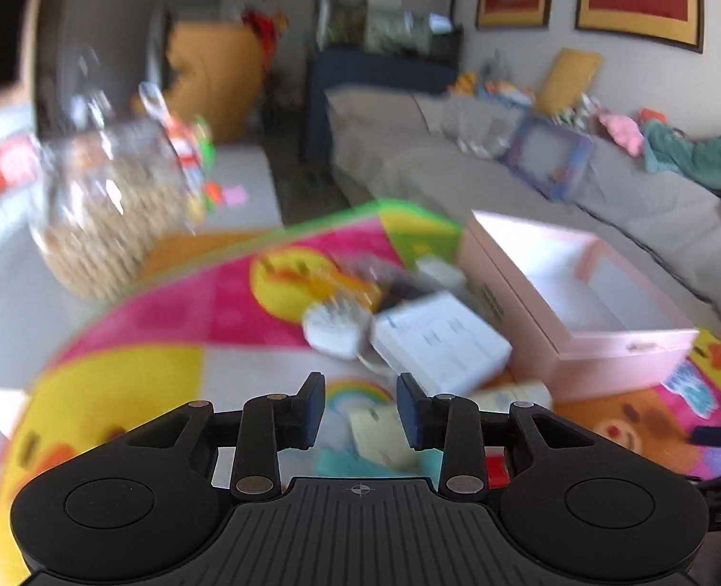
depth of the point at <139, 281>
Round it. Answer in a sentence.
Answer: Its depth is about 31 cm.
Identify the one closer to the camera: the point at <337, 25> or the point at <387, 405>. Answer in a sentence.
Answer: The point at <387, 405> is nearer.
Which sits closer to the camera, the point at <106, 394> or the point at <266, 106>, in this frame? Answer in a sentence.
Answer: The closer one is the point at <106, 394>.
